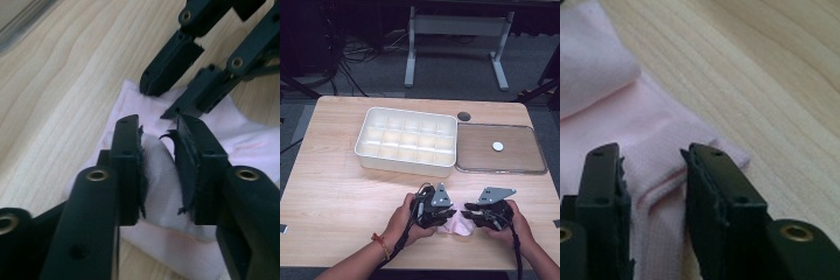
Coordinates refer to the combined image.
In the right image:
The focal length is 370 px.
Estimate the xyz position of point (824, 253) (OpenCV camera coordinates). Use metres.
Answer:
(0.018, 0.017, 0.060)

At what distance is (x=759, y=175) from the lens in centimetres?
12.7

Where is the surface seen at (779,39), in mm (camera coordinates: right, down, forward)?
(31, -40, 158)

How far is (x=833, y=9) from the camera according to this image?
17.1 cm

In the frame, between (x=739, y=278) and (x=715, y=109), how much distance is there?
0.077 m

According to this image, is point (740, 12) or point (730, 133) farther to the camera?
point (740, 12)

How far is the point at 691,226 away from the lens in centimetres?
8.7

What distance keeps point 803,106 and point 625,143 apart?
71 mm

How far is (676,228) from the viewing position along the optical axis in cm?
9.5

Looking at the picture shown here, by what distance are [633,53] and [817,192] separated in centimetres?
8.2

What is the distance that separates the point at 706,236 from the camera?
7.4cm

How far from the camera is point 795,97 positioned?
5.72 inches

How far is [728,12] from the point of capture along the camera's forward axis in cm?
16.1

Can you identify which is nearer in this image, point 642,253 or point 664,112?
point 642,253

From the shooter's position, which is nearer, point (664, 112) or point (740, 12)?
point (664, 112)

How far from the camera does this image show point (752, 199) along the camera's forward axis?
0.067 m

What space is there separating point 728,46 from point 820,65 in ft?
0.116

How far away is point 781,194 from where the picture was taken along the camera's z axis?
0.411ft

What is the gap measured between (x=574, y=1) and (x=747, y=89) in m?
0.081

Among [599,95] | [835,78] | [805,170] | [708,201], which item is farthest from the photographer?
[835,78]

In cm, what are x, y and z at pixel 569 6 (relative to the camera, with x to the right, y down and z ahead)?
(-5.4, -5.6, 14.8)

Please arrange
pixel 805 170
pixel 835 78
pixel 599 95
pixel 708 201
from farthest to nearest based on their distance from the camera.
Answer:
pixel 835 78 → pixel 805 170 → pixel 599 95 → pixel 708 201
